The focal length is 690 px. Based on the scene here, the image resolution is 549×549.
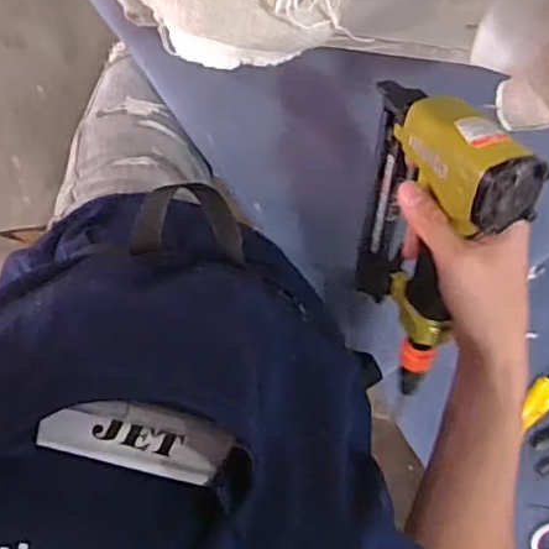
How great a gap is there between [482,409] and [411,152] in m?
0.172

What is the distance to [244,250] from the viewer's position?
1.769ft

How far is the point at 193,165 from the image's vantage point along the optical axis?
682 mm

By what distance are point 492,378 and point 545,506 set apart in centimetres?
41.8

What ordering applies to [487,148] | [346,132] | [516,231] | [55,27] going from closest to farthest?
1. [487,148]
2. [516,231]
3. [346,132]
4. [55,27]

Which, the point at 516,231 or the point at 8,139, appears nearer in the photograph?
the point at 516,231

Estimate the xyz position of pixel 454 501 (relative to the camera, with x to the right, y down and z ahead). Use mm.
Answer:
(121, 152, 457)

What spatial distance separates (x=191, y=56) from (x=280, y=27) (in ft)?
0.150

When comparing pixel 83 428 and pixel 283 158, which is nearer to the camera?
pixel 83 428

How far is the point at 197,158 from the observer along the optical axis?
0.684m

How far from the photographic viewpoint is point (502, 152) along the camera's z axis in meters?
0.373

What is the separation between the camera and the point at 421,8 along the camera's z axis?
19.64 inches

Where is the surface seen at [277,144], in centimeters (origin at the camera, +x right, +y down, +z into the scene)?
(0.4, -12.7, 67.2)

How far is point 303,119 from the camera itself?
0.666 m

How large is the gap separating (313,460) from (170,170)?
39.5cm

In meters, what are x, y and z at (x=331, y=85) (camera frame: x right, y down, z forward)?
(0.056, -0.180, 0.654)

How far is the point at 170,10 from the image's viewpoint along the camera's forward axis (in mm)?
331

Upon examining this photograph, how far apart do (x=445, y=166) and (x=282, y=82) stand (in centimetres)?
30.3

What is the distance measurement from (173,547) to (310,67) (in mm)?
528

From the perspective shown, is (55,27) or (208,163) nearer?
(208,163)

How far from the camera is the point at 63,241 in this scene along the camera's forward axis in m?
0.555

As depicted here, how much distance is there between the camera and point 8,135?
1.396 m

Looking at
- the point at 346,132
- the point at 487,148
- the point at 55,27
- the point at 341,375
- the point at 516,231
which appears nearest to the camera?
the point at 487,148
